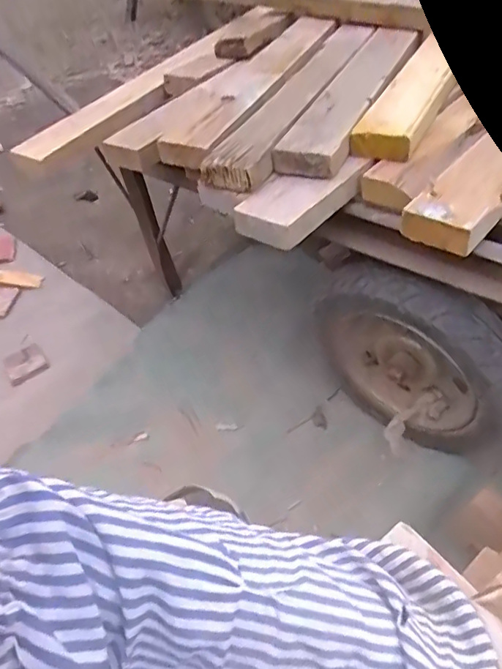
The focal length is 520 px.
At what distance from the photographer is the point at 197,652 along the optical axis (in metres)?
0.235

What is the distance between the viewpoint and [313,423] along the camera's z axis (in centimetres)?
103.3

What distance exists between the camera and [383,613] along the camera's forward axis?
0.289 metres

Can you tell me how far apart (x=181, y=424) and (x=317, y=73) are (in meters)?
0.692

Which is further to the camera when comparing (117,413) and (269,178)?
(117,413)

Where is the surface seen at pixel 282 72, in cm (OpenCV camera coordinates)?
(5.4, -44.7, 87.9)

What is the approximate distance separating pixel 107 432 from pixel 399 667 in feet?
3.527

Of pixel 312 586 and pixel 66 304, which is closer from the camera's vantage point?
pixel 312 586

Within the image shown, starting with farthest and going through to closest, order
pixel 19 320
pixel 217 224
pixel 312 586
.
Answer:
pixel 217 224 > pixel 19 320 > pixel 312 586

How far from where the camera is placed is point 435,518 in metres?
0.898

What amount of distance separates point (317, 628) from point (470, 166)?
23.65 inches

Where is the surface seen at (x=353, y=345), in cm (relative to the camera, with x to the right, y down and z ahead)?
(18.5, 1.9, 92.7)

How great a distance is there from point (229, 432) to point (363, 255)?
46.8 cm

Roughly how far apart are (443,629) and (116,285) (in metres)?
1.182

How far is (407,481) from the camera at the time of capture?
92.4 cm

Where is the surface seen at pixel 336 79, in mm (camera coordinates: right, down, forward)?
(138, -411, 833)

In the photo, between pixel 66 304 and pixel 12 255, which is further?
pixel 12 255

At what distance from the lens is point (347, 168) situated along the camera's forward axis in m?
0.696

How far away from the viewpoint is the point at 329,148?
2.193ft

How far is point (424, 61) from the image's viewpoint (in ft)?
2.776

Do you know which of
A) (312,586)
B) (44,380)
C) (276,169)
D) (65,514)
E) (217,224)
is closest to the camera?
(65,514)

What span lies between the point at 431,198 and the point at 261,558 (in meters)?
0.510

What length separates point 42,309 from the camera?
1.336 metres
